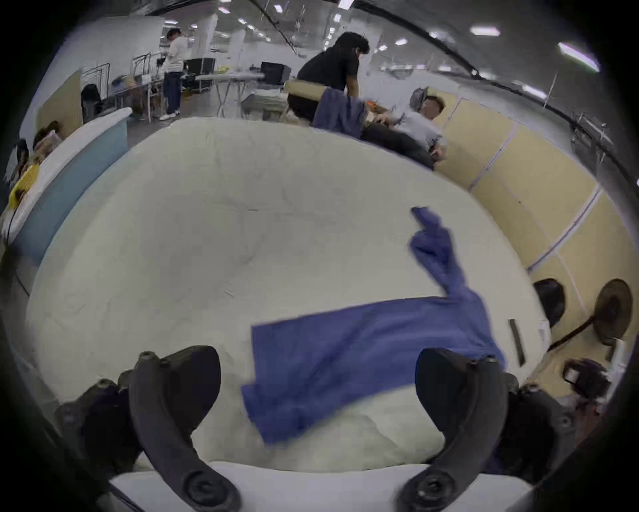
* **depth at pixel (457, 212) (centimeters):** 67.4
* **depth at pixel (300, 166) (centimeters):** 50.4
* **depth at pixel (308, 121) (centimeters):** 99.5
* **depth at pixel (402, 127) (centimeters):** 127.3
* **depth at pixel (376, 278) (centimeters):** 33.0
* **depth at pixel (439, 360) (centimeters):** 6.9
